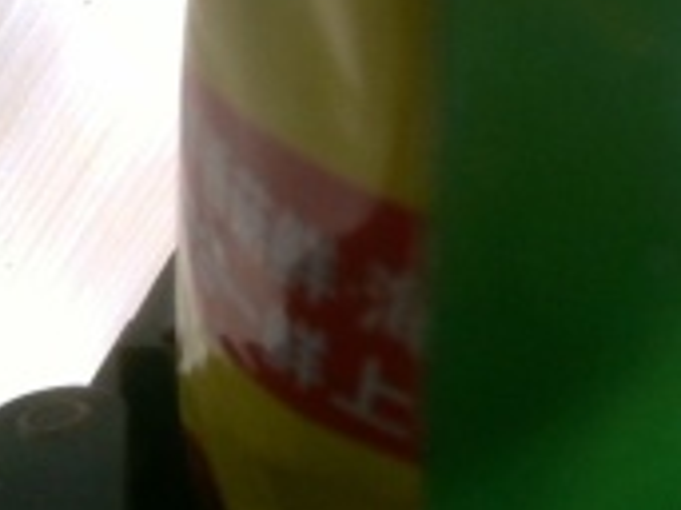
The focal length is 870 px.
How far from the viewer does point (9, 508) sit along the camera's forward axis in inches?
2.61

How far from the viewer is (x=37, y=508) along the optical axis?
6.6cm

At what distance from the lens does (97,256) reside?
1.169 ft

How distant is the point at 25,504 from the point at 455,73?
4.5 cm

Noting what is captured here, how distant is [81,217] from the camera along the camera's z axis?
33.1cm

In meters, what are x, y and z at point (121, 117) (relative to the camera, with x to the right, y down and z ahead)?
(-0.079, -0.050, 0.314)

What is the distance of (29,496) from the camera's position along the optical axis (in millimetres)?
68

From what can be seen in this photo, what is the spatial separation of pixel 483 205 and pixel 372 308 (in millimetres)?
10

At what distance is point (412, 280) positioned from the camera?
0.186 ft

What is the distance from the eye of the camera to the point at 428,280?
0.185 feet

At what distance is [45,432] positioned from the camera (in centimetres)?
7.5

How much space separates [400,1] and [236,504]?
0.042 m

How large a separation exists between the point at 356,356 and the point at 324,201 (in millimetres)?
11

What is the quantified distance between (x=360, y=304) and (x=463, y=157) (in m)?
0.012

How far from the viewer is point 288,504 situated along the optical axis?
0.067m

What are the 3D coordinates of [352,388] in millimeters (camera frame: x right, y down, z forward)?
(1, 9, 61)

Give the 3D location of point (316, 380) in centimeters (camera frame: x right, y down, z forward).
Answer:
(-0.2, 0.9, 6.2)
